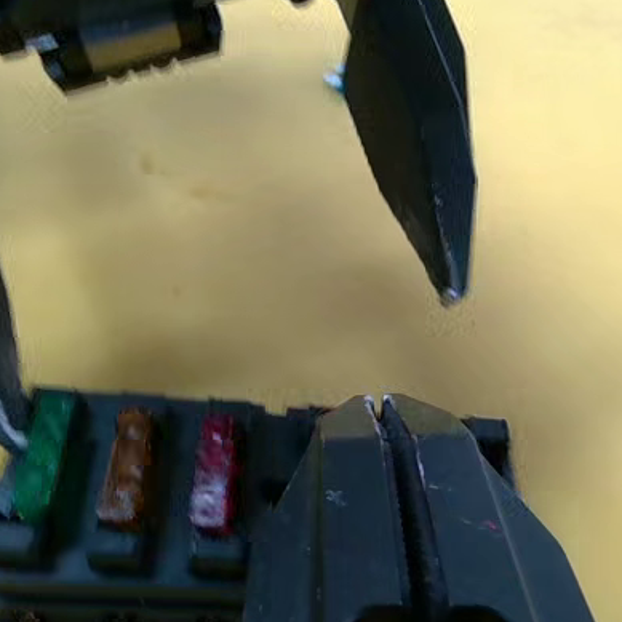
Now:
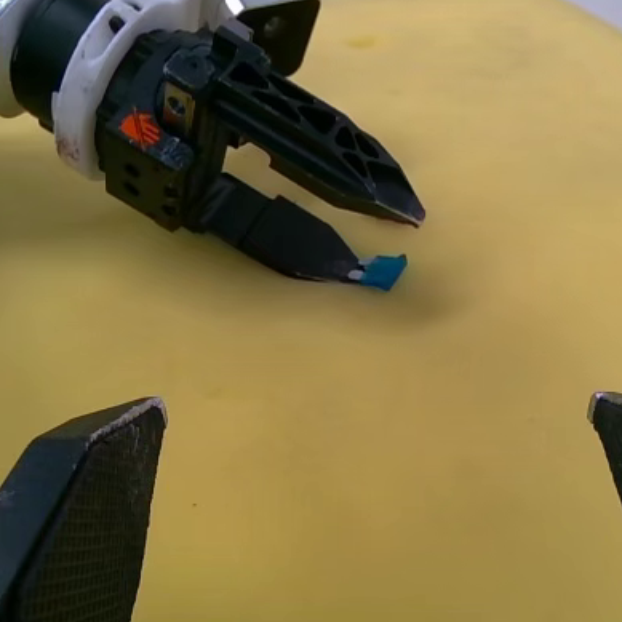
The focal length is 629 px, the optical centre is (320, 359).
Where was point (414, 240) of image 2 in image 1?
hidden
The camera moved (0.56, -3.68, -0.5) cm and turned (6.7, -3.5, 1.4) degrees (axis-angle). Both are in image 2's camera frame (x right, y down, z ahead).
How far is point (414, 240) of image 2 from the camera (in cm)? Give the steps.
Same point in image 1: hidden, so can't triangulate
Estimated depth: about 24.8 cm
